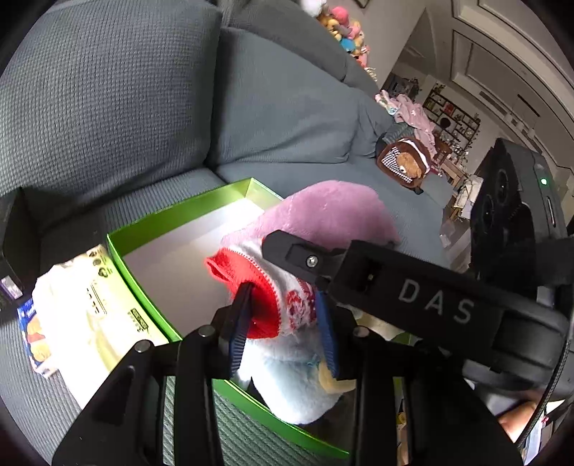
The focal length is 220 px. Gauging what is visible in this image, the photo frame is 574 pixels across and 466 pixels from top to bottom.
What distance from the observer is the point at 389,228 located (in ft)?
0.47

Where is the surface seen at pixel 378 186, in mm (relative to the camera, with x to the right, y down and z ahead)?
(362, -190, 809)

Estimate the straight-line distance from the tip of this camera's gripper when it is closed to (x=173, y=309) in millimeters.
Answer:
133

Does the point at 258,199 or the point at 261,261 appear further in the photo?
the point at 258,199

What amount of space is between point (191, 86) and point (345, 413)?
476 millimetres

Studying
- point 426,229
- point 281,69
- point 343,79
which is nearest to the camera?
point 281,69

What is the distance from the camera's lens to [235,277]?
0.409 ft

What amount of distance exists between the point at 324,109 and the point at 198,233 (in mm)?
559

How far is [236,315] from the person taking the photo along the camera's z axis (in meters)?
0.09

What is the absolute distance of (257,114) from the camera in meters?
0.45

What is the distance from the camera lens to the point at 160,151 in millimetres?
292

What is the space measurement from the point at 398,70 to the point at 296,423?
16.809ft

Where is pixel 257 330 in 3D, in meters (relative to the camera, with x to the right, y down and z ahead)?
(-0.017, 0.054, 0.115)

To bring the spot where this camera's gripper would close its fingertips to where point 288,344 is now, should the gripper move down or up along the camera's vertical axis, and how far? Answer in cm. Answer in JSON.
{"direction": "down", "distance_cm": 2.7}

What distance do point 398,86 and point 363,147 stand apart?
372.1cm

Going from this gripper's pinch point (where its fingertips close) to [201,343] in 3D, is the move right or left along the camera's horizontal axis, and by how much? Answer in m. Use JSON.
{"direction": "left", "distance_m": 0.031}

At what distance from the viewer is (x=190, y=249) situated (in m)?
0.24

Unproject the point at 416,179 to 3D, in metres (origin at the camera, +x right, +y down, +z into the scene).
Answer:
(0.694, -0.297, 1.012)

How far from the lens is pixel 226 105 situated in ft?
1.29

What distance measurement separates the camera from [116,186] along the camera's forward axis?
0.824ft

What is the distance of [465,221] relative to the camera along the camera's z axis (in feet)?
9.50

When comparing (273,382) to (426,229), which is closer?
(273,382)

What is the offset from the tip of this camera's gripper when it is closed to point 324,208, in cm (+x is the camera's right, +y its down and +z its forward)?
(2.6, -5.3, 2.2)

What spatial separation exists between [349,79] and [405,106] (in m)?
0.59

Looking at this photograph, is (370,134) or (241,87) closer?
(241,87)

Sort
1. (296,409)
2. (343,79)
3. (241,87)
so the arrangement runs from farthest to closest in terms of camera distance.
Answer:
(343,79) > (241,87) > (296,409)

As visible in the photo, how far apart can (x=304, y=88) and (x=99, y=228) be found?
0.57m
